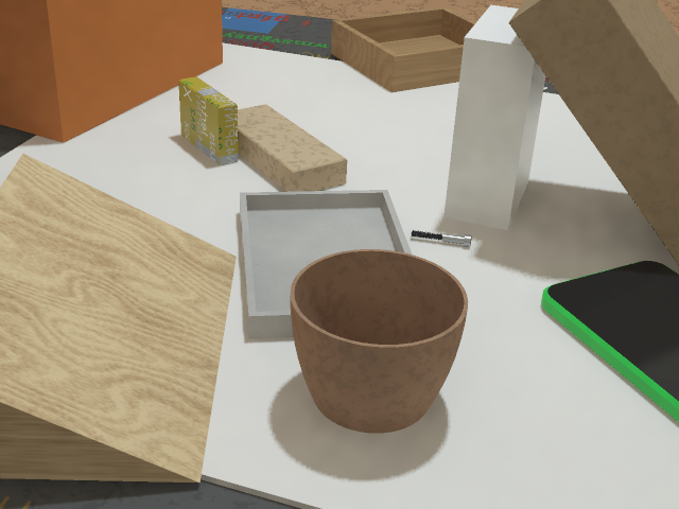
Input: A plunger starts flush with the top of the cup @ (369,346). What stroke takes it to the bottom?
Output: 41 mm.
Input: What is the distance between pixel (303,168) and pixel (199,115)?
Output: 81 mm.
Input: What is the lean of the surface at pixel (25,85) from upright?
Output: 0°.
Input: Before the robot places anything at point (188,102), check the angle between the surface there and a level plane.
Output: 90°.
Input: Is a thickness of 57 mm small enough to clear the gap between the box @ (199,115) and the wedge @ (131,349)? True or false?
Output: True.
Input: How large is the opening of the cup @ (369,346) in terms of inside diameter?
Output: 63 mm.
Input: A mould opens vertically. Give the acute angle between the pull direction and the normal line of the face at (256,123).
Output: 0°.
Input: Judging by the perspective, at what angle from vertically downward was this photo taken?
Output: 59°.
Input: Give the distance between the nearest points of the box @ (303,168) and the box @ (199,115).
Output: 5 mm.
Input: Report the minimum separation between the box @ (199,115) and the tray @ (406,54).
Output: 150 mm.
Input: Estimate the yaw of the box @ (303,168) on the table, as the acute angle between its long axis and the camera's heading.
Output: 34°.
